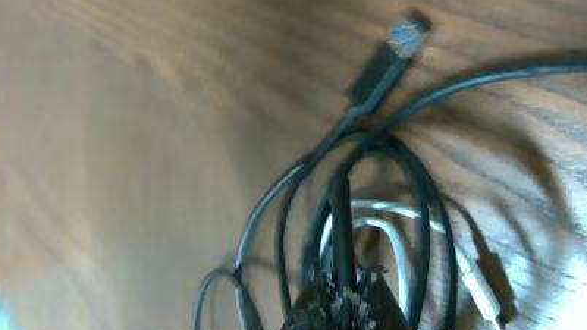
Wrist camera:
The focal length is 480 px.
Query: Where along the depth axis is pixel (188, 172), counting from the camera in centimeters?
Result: 30
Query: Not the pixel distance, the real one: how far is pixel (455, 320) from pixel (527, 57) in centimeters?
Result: 10
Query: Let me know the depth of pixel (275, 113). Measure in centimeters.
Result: 24
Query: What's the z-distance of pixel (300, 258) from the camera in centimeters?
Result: 24
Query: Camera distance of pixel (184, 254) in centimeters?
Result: 32
